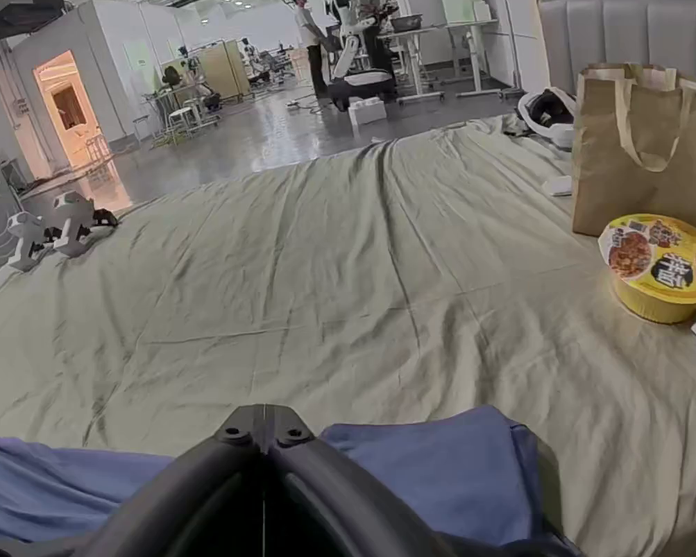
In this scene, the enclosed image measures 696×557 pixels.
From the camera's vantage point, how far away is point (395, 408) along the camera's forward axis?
0.390 metres

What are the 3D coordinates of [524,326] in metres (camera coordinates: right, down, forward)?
(0.211, 0.058, 0.446)

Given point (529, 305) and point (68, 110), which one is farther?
point (68, 110)

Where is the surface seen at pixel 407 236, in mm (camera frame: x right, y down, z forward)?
(101, -70, 662)

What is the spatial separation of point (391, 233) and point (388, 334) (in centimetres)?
24.7

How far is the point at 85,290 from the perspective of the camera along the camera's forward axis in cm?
73.1

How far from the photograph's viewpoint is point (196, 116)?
5366 millimetres

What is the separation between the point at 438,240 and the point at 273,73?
700.8 cm

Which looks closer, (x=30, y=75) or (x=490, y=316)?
(x=490, y=316)

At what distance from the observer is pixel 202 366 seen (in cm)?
48.3

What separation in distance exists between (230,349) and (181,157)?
445.4 centimetres

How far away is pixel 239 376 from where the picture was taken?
0.461m

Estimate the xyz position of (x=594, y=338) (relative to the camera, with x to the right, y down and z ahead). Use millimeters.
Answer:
(285, 71, 403)

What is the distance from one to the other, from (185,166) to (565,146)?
392.5 cm

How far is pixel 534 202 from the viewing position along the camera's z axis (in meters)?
0.668

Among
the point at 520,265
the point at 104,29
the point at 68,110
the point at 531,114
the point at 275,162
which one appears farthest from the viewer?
the point at 68,110

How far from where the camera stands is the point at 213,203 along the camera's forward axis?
3.316 ft

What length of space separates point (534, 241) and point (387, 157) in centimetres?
53.9

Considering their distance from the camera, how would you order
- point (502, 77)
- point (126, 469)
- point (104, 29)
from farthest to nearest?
point (104, 29) → point (502, 77) → point (126, 469)

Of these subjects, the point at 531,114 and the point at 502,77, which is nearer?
the point at 531,114

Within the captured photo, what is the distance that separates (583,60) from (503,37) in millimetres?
3008

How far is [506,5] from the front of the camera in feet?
9.101

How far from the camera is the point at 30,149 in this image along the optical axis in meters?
5.617
